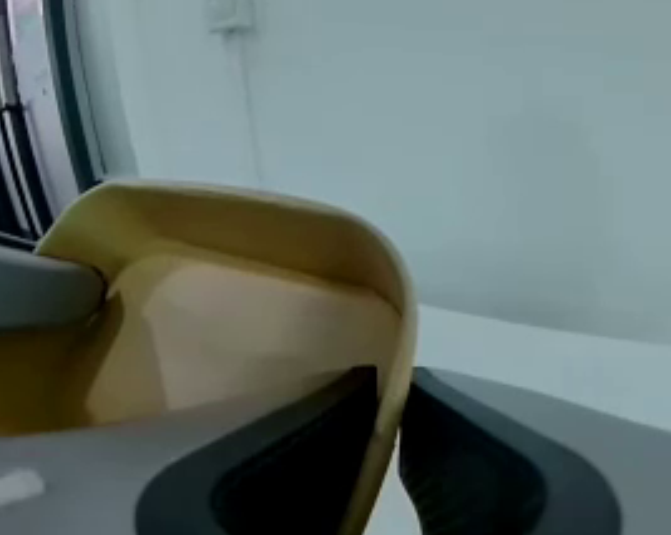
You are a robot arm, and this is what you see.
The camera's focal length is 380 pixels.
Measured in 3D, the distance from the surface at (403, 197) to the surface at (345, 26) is 0.284 m.
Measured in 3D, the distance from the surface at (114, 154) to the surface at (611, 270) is 1.767 m.
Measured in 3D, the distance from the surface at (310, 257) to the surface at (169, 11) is 0.759 m.
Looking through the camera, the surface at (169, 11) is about 0.627 m away.
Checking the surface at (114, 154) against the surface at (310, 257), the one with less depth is the surface at (310, 257).
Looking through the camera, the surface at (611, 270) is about 0.489 m away.
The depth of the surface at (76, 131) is 1.462 m.
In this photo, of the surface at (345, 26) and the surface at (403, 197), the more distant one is the surface at (403, 197).
